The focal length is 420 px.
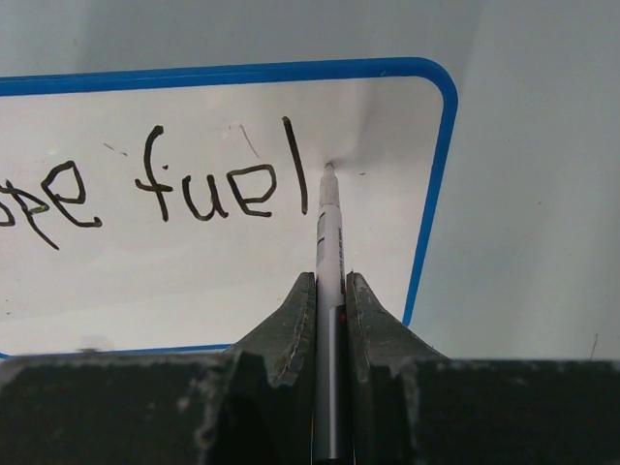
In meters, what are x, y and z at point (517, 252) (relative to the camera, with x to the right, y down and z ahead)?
(0.166, 0.016, 0.322)

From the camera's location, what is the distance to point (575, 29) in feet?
1.070

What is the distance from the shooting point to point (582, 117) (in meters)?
0.323

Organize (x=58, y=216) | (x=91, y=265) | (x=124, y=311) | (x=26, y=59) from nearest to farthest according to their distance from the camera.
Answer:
1. (x=58, y=216)
2. (x=91, y=265)
3. (x=124, y=311)
4. (x=26, y=59)

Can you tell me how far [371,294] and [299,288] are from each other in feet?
0.070

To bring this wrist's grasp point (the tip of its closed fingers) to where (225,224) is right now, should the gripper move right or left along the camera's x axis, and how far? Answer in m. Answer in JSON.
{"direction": "left", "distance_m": 0.051}

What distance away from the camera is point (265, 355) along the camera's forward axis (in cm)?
7.8

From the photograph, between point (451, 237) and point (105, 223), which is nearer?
point (105, 223)

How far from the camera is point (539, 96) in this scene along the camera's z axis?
0.326 meters

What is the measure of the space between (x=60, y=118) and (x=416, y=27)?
0.898 feet

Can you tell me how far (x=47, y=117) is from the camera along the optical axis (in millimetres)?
169

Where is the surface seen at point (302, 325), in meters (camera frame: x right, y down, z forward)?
(-0.002, 0.021, 0.096)

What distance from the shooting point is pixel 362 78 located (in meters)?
0.157

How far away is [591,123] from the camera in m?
0.322

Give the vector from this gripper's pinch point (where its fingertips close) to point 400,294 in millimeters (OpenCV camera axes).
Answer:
(50, 22, 115)

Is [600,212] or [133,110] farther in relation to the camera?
[600,212]

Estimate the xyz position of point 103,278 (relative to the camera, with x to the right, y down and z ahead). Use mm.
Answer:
(-119, 27, 246)

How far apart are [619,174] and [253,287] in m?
0.302

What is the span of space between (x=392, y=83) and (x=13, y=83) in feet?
0.461

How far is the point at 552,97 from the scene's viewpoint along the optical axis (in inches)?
12.79

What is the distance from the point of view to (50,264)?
0.236m

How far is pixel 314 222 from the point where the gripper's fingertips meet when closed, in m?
0.070

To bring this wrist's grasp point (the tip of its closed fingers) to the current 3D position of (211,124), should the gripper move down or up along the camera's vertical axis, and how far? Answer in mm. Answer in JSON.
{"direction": "up", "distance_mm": 61}

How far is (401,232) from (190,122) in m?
0.118

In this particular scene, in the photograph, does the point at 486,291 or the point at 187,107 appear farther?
the point at 486,291

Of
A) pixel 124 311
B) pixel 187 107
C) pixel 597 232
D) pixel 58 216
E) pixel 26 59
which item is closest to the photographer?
pixel 187 107

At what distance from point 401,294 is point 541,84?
214 millimetres
